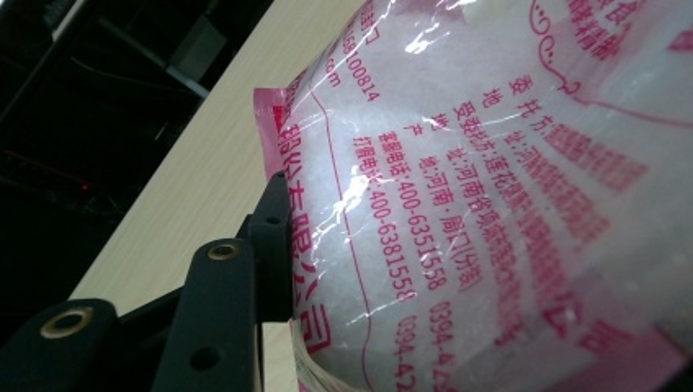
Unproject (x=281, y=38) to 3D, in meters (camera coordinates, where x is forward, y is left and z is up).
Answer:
(0.417, 0.076, 0.186)

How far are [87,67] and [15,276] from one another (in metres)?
0.787

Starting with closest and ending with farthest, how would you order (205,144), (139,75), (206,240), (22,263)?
1. (206,240)
2. (205,144)
3. (22,263)
4. (139,75)

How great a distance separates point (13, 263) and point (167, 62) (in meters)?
0.886

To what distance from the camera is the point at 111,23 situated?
124.7 cm

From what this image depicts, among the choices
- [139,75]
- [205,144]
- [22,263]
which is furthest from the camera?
[139,75]

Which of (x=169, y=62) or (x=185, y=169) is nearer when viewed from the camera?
(x=185, y=169)

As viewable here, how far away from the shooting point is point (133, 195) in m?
1.704

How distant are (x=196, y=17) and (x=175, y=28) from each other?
10.1 centimetres

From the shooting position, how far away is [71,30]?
37.26 inches

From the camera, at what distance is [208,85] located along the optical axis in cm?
159.2

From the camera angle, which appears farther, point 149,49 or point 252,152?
point 149,49

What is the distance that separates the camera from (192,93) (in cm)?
172.9

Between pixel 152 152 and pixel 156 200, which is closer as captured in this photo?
pixel 156 200

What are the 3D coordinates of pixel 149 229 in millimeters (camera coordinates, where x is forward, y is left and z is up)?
(416, 232, -39)

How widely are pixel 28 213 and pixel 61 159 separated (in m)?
0.440

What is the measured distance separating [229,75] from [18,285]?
1.274 meters

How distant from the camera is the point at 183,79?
147.6 cm

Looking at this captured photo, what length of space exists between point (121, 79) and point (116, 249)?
4.250 ft

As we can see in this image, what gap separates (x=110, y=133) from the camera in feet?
4.630

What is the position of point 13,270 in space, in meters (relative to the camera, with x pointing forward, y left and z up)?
(1.172, 1.107, -0.246)

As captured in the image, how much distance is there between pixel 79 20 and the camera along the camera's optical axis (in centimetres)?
95.3

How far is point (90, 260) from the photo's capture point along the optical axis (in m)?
1.318
